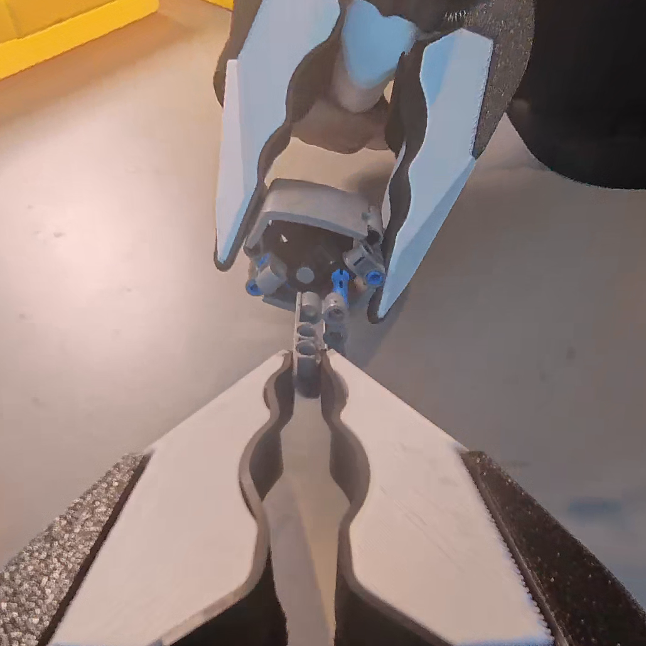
Query: Which one is less deep in the scene, the point at (154, 471) or the point at (645, 12)? Answer in a sentence.
Result: The point at (154, 471) is closer.
Query: how about the point at (297, 580), is it farther than 70 mm from the camera
Reply YES or NO.
Result: YES
Query: Looking at this photo, is the point at (204, 232) or the point at (127, 397) farther from where the picture was taken? Answer in a sentence.
Result: The point at (204, 232) is the farther one.
Query: From this vantage point, how far off is the point at (468, 368)? Tell me briefly.
Result: Estimated at 228 mm.
Query: How much distance separates the camera from the point at (628, 38)? Tell me briefly.
Result: Looks like 297 mm.
